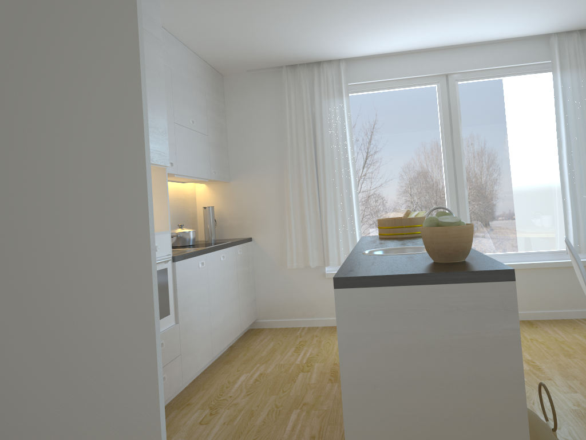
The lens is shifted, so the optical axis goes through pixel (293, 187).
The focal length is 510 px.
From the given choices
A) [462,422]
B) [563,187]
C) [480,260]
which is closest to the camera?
[462,422]

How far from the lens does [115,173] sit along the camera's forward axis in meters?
0.96

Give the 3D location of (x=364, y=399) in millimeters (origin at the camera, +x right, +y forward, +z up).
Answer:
(244, 1738, -723)

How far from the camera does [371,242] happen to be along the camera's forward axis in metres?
3.39

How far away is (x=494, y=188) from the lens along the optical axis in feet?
16.5

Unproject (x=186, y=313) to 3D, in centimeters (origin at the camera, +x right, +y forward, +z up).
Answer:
(-73, 350, -86)

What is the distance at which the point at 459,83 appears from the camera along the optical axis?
512 cm

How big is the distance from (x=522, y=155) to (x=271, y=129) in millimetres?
2529

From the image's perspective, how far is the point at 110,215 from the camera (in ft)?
3.14

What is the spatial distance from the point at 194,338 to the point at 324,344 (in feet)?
4.50

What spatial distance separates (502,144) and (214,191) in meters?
2.99

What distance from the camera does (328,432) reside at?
8.90ft

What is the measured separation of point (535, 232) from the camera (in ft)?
16.2

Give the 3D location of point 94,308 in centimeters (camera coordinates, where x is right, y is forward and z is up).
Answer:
(-38, 96, -23)

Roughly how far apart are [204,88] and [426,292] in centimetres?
363

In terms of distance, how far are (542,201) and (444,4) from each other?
7.39 ft

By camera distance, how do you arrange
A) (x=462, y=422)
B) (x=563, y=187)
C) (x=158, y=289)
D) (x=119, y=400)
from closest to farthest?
(x=119, y=400)
(x=462, y=422)
(x=158, y=289)
(x=563, y=187)

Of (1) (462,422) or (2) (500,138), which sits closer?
(1) (462,422)

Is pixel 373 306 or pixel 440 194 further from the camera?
pixel 440 194

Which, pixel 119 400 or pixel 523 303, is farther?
pixel 523 303

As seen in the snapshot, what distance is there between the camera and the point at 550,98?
195 inches

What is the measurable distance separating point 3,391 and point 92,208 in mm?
399

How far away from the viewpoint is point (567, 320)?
15.5ft
